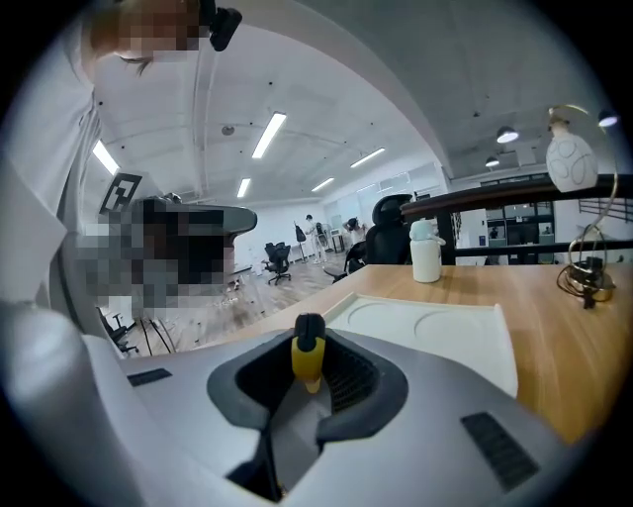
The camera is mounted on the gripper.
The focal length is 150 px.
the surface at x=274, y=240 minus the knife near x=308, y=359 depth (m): 5.5
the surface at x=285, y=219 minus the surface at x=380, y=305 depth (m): 5.5
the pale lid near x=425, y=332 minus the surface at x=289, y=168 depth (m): -4.3
